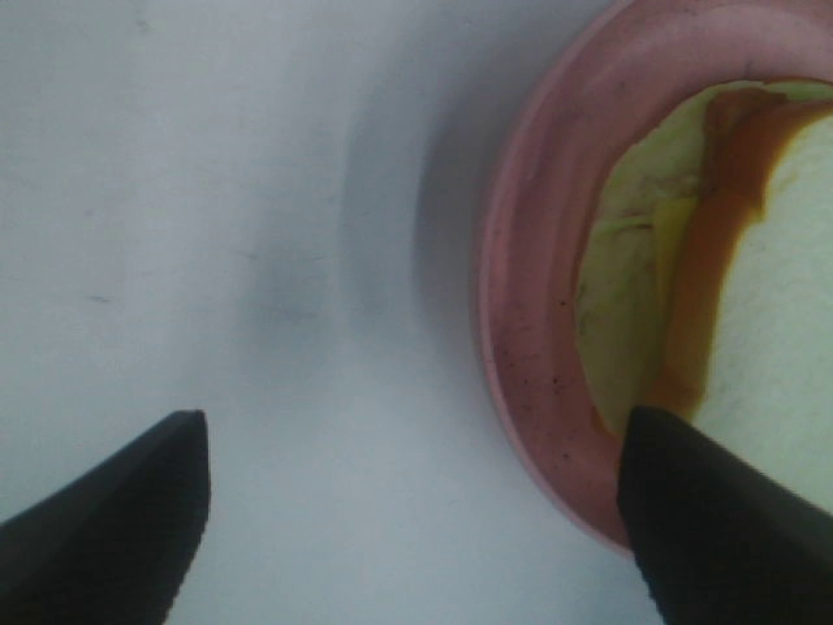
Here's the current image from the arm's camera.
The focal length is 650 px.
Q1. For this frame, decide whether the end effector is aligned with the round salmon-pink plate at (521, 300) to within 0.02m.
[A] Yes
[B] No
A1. B

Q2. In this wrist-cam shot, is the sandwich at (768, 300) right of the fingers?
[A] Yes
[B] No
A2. A

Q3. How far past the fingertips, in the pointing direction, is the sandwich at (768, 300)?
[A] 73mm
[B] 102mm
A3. A

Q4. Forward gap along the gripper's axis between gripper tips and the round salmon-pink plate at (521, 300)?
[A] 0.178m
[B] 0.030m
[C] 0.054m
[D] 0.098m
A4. D

